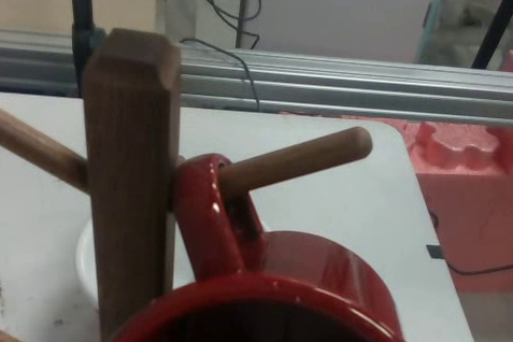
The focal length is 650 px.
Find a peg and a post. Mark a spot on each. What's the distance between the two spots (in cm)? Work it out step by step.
Peg: pixel (302, 160), depth ≈ 18.3 cm
Post: pixel (129, 181), depth ≈ 18.2 cm
Gap in the image plane ≈ 4.9 cm
Depth gap = 18.3 − 18.2 = 0.1 cm
Total distance = √(gap in the image plane² + depth gap²) = √(4.9² + 0.1²) = 4.9 cm
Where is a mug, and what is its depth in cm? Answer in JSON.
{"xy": [333, 309], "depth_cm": 16.5}
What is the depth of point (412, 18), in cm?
108.2
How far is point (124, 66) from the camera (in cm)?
16.2
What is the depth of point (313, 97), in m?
0.922
